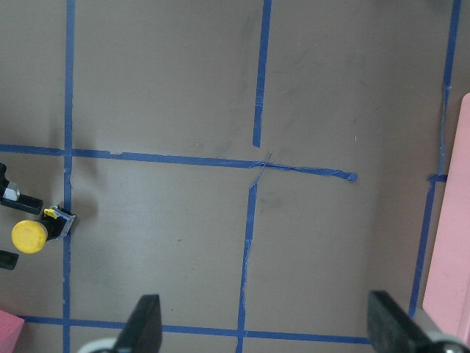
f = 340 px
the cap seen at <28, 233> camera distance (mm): 378
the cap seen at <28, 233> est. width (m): 0.039
